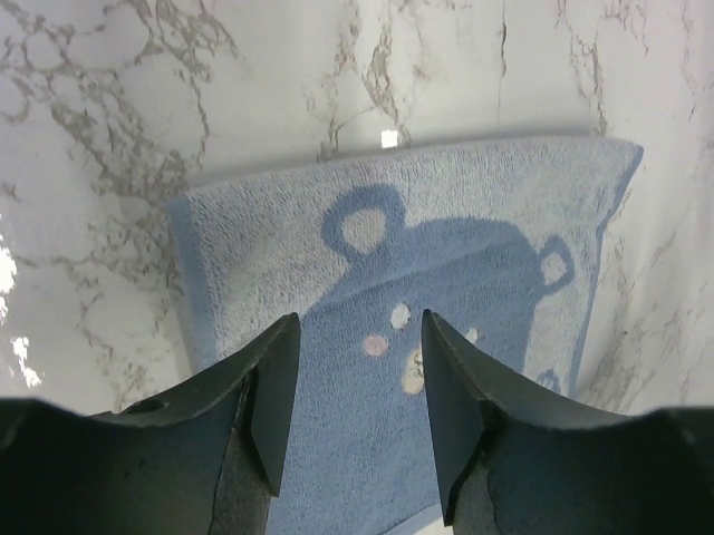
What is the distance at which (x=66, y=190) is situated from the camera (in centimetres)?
13.6

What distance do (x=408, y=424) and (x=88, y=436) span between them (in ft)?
0.717

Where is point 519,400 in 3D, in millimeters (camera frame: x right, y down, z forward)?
(27, 23, 77)

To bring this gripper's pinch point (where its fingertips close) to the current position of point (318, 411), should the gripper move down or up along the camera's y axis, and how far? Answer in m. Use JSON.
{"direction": "down", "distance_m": 0.050}

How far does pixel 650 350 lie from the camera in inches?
15.85

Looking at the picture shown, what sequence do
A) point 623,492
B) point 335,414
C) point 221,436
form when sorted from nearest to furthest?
point 623,492
point 221,436
point 335,414

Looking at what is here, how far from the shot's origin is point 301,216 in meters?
0.175

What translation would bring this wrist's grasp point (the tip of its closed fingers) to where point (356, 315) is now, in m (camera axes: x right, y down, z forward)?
(-0.002, 0.003, 0.055)

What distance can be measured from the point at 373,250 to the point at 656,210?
26.3 centimetres

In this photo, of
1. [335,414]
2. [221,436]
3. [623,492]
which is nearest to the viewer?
[623,492]

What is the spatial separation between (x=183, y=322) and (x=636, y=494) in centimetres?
15.9

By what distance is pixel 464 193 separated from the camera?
213mm

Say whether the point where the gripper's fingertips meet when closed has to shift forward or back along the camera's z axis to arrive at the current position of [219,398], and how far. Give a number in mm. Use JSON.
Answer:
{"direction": "back", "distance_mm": 72}

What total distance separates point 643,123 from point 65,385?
352 mm

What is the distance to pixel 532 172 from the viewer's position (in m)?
0.230

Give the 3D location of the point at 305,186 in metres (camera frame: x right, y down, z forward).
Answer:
(-0.023, -0.032, 0.172)

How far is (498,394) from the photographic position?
0.080 metres

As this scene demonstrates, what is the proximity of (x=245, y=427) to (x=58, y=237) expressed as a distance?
4.01 inches

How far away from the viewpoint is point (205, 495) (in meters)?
0.063

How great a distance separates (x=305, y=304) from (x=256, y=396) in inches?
3.96

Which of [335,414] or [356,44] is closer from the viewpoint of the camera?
[356,44]

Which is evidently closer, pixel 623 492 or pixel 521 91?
pixel 623 492

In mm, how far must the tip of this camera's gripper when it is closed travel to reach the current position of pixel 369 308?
57

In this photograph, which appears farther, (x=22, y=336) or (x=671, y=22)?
(x=671, y=22)

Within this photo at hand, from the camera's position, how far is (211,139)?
0.504ft

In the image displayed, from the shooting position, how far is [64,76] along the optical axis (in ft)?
0.419

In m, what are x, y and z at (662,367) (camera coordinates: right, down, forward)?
(0.296, 0.097, 0.429)
